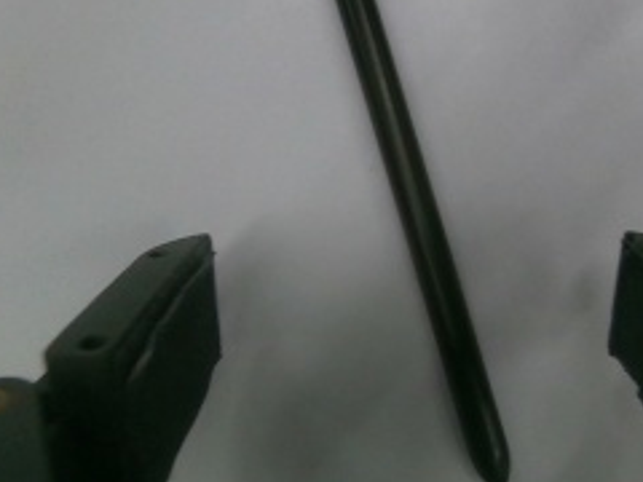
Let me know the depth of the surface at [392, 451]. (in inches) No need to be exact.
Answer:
The camera is 4 in from the surface at [392, 451].
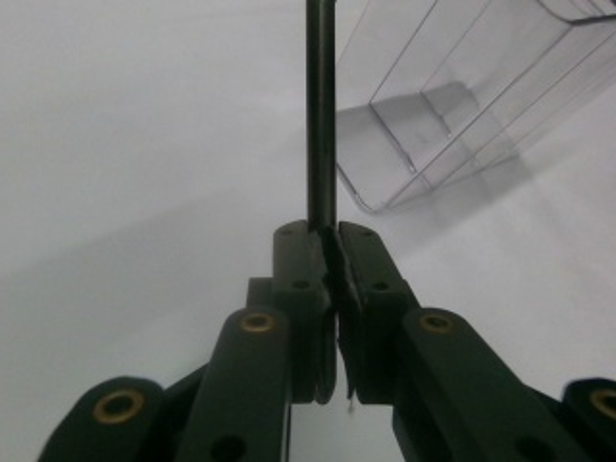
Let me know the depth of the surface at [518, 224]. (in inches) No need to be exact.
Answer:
The camera is 9 in from the surface at [518, 224].
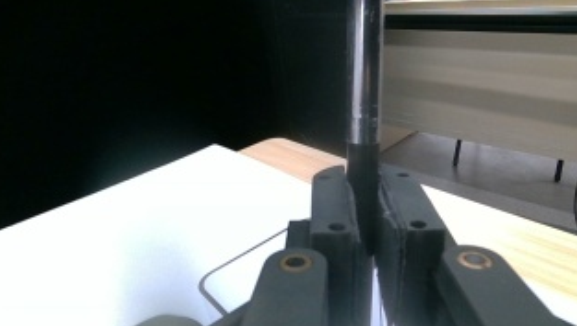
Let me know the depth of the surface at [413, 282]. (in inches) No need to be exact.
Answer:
The camera is 3 in from the surface at [413, 282].
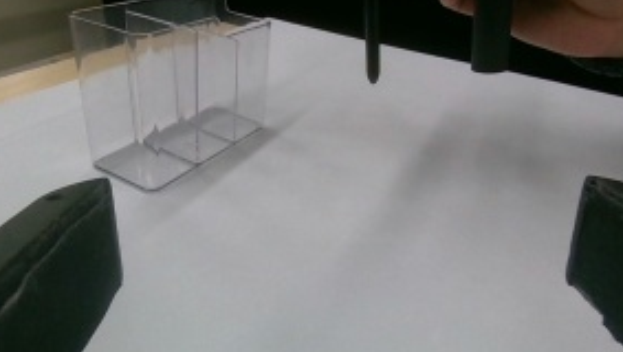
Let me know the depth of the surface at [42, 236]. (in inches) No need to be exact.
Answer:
The camera is 3 in from the surface at [42, 236].
